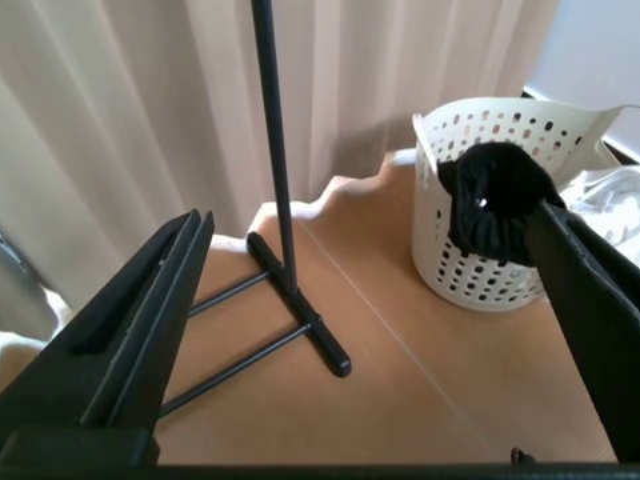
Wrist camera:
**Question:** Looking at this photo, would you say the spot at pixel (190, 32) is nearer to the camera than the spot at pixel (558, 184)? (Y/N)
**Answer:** Y

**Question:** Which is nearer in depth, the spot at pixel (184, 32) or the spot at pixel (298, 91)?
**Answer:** spot at pixel (184, 32)

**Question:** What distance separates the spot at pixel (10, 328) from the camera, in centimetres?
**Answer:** 87.2

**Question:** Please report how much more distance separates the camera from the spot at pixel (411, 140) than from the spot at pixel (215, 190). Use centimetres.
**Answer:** 30.2

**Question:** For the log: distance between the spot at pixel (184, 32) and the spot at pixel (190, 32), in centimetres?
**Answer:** 0.8

